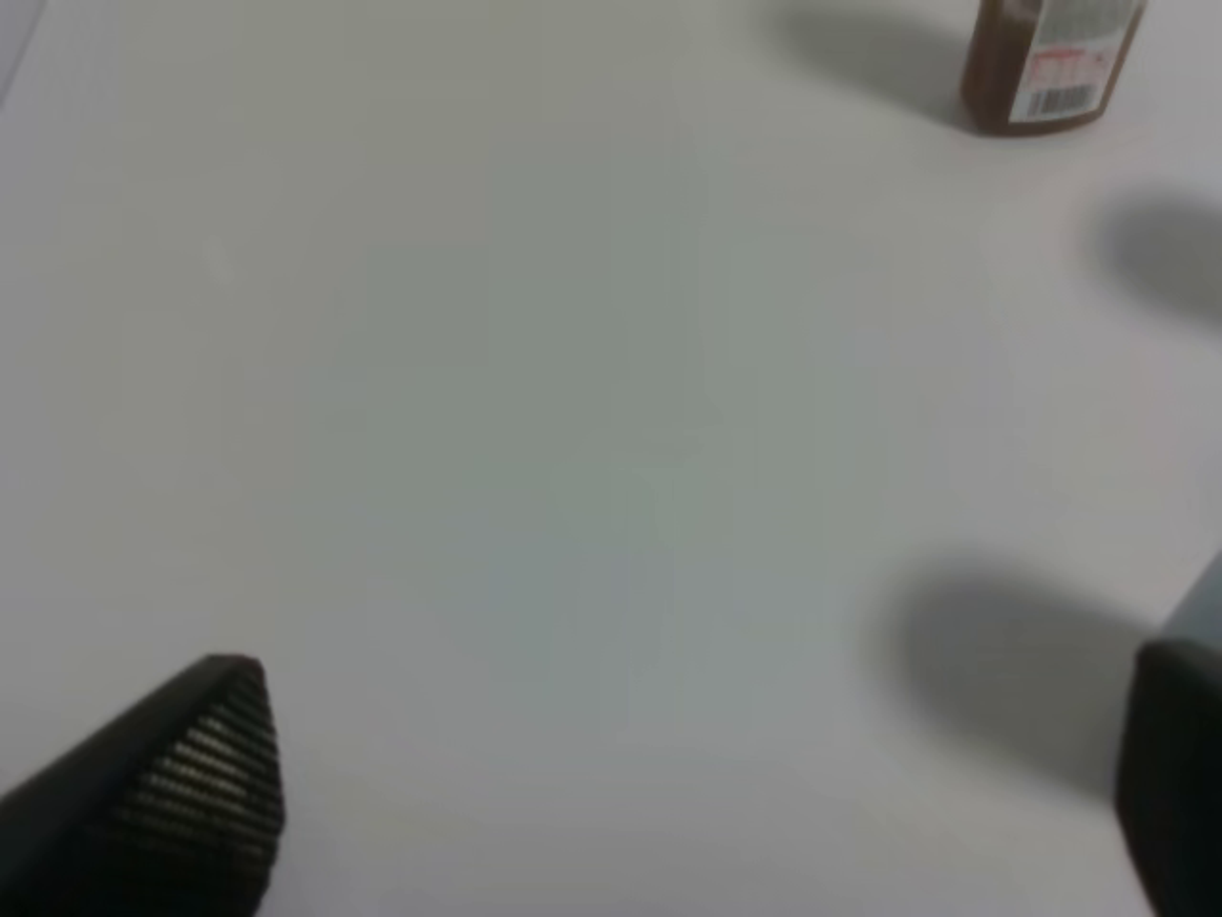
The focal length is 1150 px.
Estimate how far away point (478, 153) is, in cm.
48.5
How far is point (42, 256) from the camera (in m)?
0.443
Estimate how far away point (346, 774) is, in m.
0.312
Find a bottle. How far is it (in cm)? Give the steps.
Location: (1045, 58)
Edges: (967, 67), (1121, 67)
Size in pixels = 1121 - 967 = 154 px
Actual size ~ 6.0 cm
Depth = focal length * actual size / size in pixels = 1150 * 6.0 / 154 = 44.8 cm
